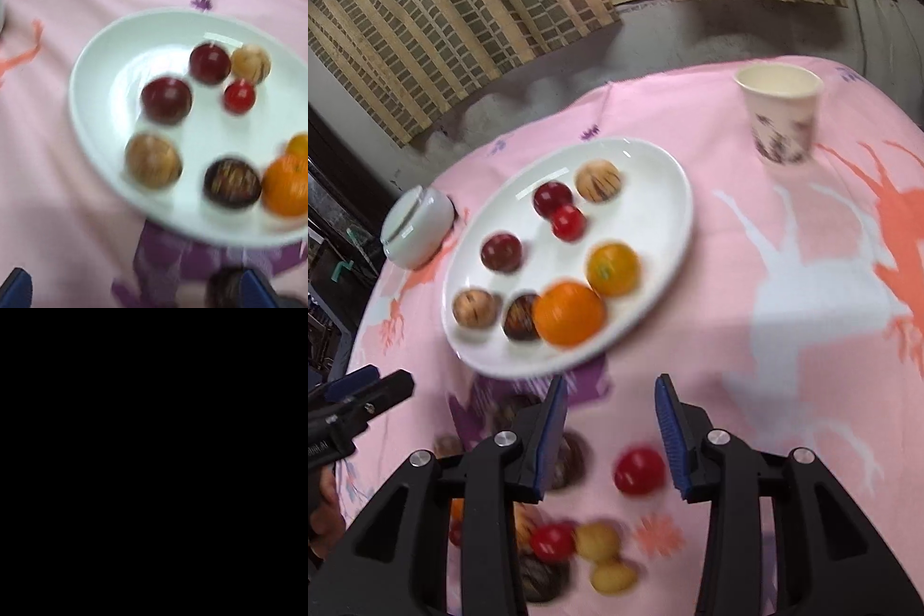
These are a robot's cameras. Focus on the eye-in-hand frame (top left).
the white plate @ x=86, y=124 vs the small red fruit @ x=239, y=96 farther: the small red fruit
the point at x=13, y=93 vs the dark purple fruit @ x=233, y=182 farther: the point at x=13, y=93
the point at x=113, y=273 vs the point at x=51, y=151 farther: the point at x=51, y=151
distance the white plate @ x=86, y=124 to the small red fruit @ x=239, y=96: 5 inches
sensor-to-point at x=156, y=110 distance: 9 inches
the point at x=179, y=95 to the dark purple fruit @ x=233, y=182 straight line: 3 inches
